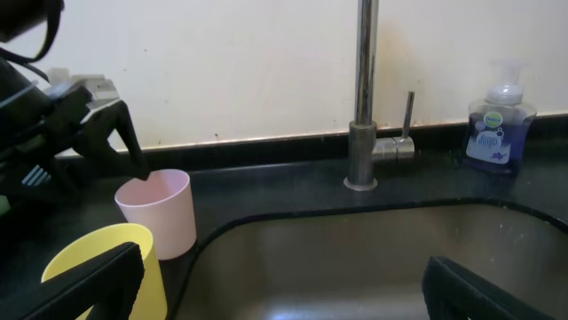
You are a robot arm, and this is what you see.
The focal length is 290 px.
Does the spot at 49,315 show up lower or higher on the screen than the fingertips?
lower
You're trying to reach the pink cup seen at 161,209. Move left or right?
left
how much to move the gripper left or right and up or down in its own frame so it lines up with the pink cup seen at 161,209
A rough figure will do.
left: 13 centimetres, then down: 10 centimetres
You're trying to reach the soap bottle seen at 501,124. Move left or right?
right
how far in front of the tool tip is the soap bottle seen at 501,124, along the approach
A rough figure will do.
around 31 centimetres
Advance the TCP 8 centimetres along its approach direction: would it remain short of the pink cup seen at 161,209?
yes
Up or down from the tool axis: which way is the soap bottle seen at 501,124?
down
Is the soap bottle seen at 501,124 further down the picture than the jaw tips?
no
